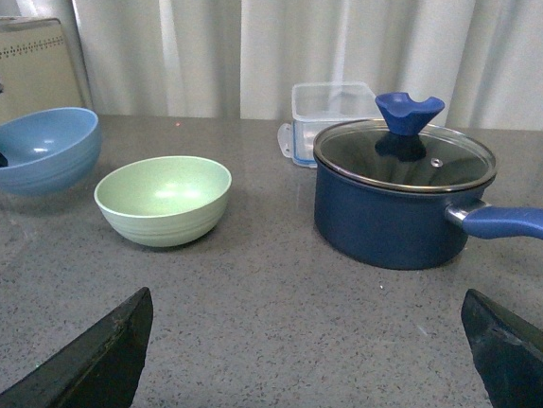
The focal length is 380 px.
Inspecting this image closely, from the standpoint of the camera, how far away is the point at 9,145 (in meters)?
0.45

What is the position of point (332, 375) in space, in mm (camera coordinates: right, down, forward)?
(42, 119, 258)

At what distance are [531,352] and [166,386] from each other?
0.768 feet

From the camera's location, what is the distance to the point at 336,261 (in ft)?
1.21

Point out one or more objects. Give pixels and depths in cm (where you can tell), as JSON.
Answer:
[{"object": "blue knob", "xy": [410, 110], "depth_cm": 34.8}, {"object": "glass lid", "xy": [404, 157]}, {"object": "cream appliance", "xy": [28, 72], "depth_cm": 60.7}, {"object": "dark blue pot", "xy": [396, 209], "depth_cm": 31.9}]

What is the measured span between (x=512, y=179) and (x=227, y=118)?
51.2cm

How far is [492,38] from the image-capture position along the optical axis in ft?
2.21

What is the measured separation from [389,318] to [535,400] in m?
0.24

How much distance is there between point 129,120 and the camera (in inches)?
30.16

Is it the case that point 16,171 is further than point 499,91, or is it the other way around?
point 499,91

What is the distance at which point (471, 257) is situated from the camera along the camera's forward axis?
37.5cm

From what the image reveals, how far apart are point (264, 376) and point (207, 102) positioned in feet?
2.02

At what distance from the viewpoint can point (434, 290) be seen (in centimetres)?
33.4

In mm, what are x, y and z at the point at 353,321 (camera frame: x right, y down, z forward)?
(66, 95, 302)

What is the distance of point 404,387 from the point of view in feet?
0.82

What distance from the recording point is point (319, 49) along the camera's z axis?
697 mm

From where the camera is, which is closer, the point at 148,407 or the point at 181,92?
the point at 148,407

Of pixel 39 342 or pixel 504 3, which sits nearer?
pixel 39 342
